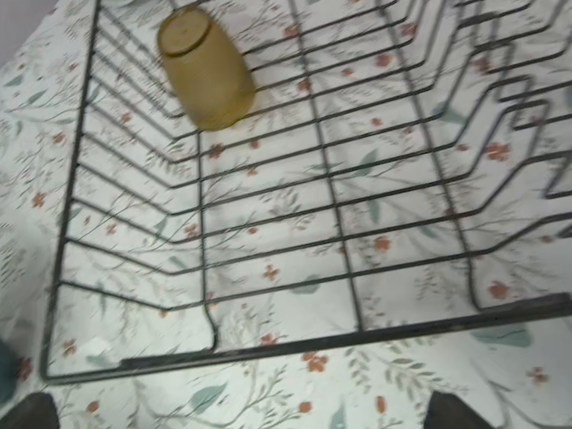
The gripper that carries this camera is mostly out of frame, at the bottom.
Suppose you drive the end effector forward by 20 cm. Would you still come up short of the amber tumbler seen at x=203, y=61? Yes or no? yes
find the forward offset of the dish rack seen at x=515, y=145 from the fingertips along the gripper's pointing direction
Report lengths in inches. about 8.6 in
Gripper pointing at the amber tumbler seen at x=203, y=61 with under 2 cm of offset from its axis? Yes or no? no
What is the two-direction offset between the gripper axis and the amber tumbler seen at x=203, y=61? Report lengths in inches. 1.4 in left; 1.6 in up
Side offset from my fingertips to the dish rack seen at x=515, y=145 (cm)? 20.4 cm right
